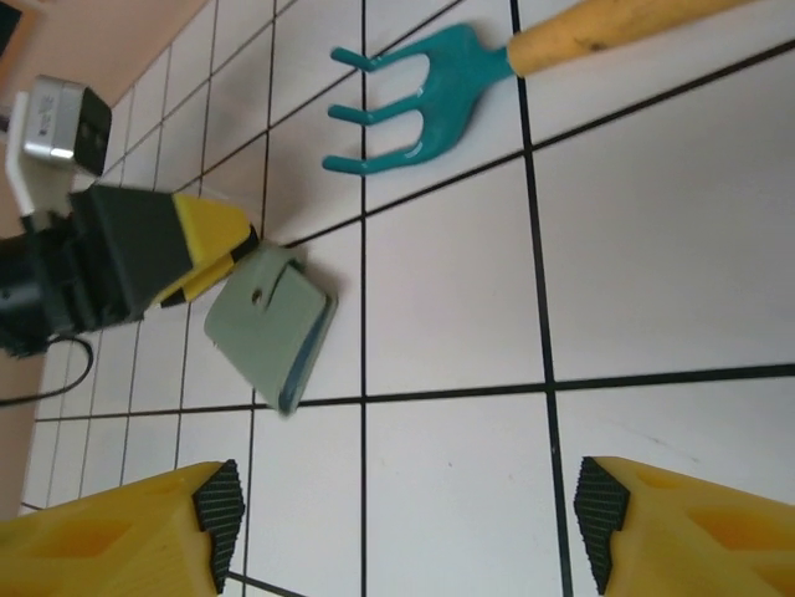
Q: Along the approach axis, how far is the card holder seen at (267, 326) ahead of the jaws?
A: About 7.4 inches along the axis.
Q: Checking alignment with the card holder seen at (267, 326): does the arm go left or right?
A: Left, judging by the image.
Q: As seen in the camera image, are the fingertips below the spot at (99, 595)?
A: No.
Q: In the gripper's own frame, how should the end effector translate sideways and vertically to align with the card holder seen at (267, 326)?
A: Move the gripper 3.1 inches left and 2.8 inches down.
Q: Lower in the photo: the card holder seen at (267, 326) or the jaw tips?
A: In the photo, the jaw tips appear lower than the card holder seen at (267, 326).
